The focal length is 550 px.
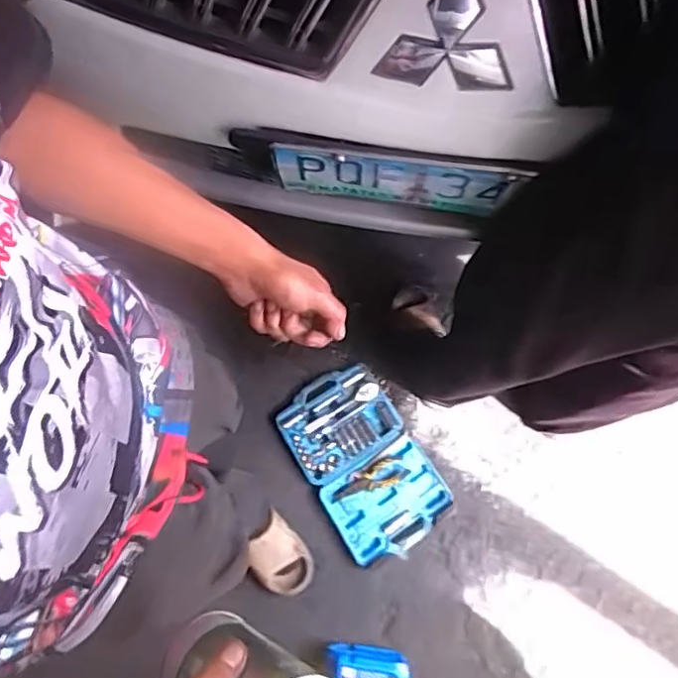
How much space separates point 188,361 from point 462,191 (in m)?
0.41

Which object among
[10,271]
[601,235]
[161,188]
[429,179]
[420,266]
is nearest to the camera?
[10,271]

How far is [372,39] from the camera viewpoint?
0.55m

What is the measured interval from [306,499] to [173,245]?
36.62 inches

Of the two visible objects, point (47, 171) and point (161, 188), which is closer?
point (47, 171)

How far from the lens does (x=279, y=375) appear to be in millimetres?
1344

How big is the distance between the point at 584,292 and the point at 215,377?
0.47 m

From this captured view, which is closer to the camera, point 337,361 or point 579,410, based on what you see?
point 579,410

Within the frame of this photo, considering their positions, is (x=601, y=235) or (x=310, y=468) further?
(x=310, y=468)

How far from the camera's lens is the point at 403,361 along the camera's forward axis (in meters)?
1.28

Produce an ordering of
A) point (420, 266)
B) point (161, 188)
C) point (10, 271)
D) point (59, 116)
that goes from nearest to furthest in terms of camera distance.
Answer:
point (10, 271), point (59, 116), point (161, 188), point (420, 266)

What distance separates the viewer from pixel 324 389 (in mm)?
1322

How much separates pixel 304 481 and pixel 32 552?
1014 millimetres

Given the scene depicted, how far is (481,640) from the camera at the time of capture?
3.997ft

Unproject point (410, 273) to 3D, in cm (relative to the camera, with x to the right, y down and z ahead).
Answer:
(18.5, -18.1, 143.3)

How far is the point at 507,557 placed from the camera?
1262mm

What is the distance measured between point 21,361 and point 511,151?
574 millimetres

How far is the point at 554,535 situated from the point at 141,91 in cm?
117.5

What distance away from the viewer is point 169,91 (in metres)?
0.64

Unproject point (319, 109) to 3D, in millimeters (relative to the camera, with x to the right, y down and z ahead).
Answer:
(-24, -276, 624)

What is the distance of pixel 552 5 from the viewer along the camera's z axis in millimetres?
536

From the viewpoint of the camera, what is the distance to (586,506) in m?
1.31

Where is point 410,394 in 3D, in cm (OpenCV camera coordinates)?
(16.6, 11.7, 134.2)
